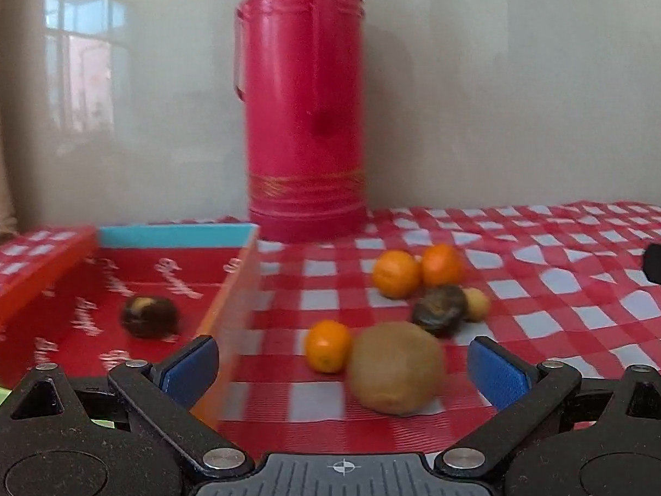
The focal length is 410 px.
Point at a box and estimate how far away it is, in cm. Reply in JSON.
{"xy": [48, 297], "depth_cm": 23.9}
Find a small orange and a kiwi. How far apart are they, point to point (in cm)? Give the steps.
Small orange: at (327, 341), depth ≈ 21.9 cm
Kiwi: at (397, 364), depth ≈ 18.2 cm
Offset in the image plane ≈ 3.4 cm
Depth offset = 21.9 - 18.2 = 3.7 cm
Straight-line distance = √(offset in the image plane² + depth offset²) = √(3.4² + 3.7²) = 5.0 cm
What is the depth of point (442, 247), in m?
0.311
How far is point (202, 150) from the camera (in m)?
0.524
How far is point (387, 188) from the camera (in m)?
0.553
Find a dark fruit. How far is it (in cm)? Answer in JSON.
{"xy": [148, 317], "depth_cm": 23.5}
